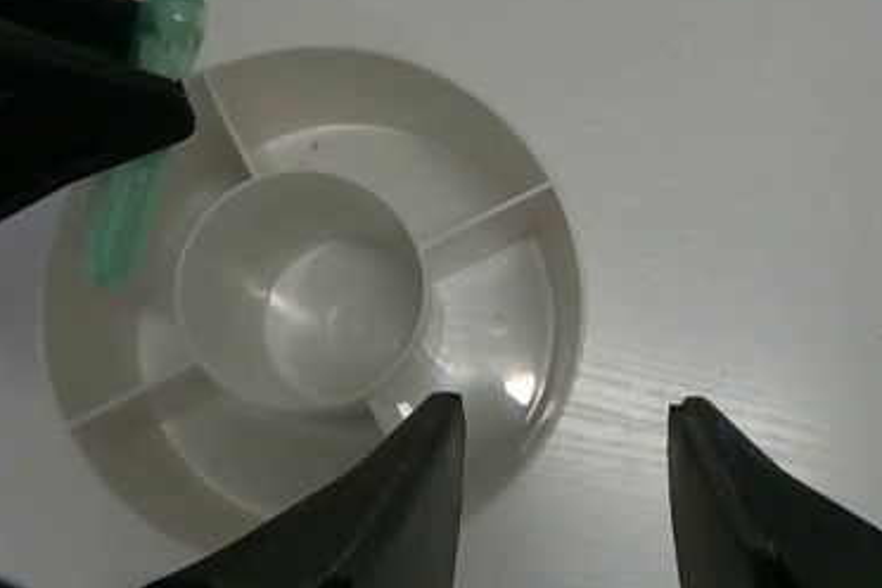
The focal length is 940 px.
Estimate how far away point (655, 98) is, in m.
0.375
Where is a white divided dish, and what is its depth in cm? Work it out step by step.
Pixel: (361, 245)
Edge pixels: (42, 330), (574, 250)
Span in the image = √((574 − 42)² + (330 − 250)²) = 538 px
Real span ≈ 14.6 cm
Distance from the camera = focal length × real span / span in the image = 940 × 14.6 / 538 = 25.5 cm
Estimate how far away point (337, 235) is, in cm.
24.8
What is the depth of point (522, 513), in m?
0.345
